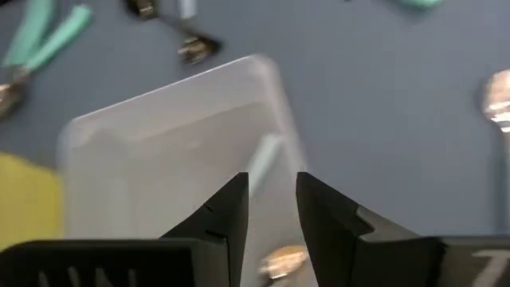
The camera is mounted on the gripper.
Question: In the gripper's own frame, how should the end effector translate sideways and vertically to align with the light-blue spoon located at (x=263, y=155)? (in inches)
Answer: left: 0.1, down: 1.6

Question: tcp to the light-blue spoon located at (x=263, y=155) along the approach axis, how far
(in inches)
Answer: 5.0

